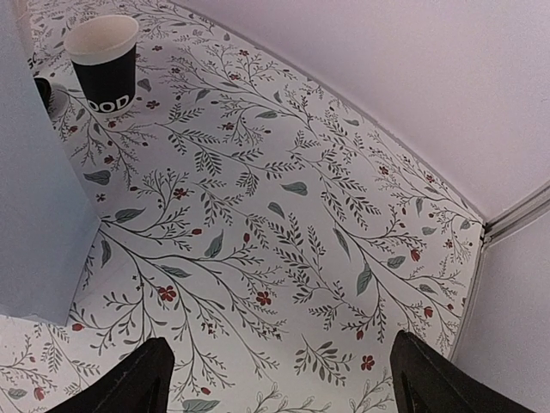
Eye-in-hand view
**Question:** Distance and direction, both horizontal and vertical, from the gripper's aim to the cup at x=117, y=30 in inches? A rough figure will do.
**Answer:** left by 7 / up by 6

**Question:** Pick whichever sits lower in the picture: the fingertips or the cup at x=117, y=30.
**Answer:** the fingertips

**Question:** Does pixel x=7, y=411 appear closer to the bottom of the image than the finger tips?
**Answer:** yes

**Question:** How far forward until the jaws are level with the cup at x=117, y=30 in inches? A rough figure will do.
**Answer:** 11

